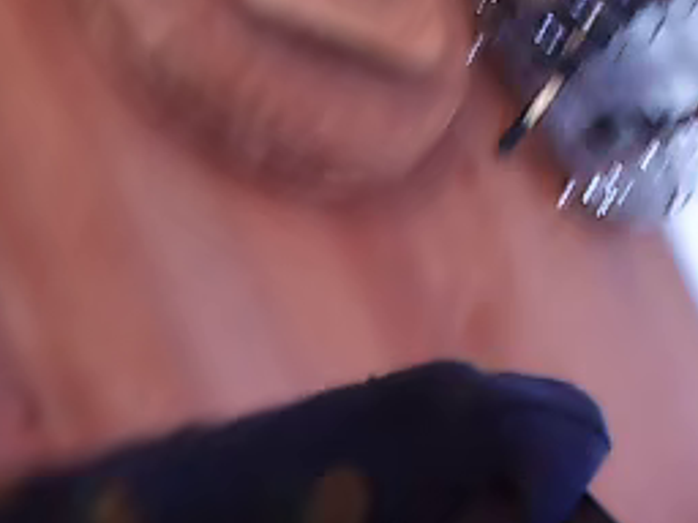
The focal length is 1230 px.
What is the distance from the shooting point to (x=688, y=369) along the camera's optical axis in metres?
0.61

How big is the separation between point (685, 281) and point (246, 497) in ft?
1.70

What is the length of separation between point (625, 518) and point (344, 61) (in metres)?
0.23

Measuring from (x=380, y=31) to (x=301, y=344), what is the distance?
0.418 ft

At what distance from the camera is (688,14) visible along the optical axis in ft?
1.90

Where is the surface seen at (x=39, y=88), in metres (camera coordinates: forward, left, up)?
(0.440, 0.104, 0.059)

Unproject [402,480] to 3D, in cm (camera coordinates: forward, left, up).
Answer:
(13.8, -0.6, -2.5)

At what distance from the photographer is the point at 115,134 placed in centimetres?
45.1

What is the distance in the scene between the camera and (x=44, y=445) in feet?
1.27

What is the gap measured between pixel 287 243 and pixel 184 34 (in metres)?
0.09

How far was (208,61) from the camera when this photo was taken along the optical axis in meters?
0.45

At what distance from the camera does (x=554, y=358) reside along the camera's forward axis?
1.795 ft

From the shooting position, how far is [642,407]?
1.878 feet

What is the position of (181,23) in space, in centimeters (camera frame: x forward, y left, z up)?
(45.1, 5.9, 8.5)

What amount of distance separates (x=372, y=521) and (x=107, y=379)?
0.28m

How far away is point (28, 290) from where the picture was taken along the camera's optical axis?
1.328ft

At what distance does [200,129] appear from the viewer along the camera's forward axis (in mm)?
466
